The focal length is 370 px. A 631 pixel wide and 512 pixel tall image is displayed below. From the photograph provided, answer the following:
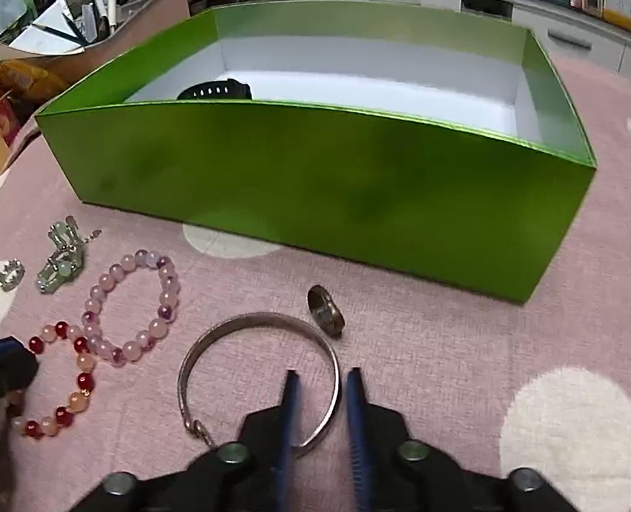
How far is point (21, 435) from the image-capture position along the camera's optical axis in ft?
0.377

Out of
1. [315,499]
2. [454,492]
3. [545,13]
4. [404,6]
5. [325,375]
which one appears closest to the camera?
[454,492]

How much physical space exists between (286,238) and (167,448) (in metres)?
0.102

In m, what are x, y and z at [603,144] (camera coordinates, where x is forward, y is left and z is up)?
(0.227, -0.232, 0.097)

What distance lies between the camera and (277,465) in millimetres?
75

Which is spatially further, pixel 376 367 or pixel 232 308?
pixel 232 308

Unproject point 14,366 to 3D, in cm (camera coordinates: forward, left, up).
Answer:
(12.3, 13.8, -4.7)

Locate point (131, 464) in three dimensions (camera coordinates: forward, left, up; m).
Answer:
(0.110, 0.069, -0.075)

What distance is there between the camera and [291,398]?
0.346 feet

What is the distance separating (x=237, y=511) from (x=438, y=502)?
0.040m

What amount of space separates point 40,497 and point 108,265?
0.123 m

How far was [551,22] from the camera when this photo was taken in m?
1.186

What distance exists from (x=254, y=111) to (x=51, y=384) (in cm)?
14.7

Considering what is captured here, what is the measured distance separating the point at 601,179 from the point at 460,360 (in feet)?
0.597

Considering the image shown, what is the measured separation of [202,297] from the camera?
0.159m

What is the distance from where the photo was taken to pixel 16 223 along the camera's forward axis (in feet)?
0.721

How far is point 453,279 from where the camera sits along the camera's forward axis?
0.483 ft

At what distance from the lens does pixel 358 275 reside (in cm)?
15.9

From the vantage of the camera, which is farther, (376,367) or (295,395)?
(376,367)

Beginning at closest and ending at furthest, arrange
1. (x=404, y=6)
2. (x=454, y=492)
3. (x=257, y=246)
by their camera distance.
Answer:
(x=454, y=492) < (x=257, y=246) < (x=404, y=6)

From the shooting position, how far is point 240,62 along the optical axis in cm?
32.1

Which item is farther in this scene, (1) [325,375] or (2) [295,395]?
(1) [325,375]

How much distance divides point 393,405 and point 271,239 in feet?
0.302
